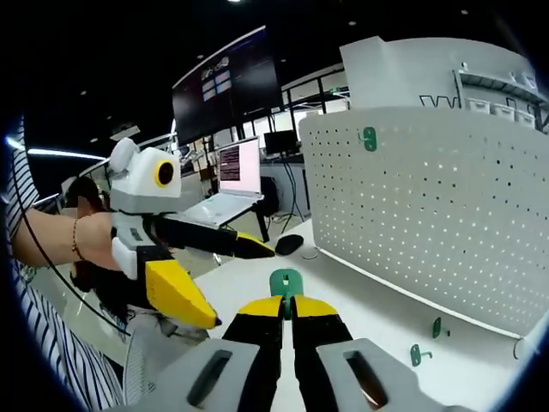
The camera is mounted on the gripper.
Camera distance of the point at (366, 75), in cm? 197.8
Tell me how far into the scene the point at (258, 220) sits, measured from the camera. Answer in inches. 36.5
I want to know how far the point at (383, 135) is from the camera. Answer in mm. 256
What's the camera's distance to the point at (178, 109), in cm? 68.7
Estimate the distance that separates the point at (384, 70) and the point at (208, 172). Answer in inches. 171.7
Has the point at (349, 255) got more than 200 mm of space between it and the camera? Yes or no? yes
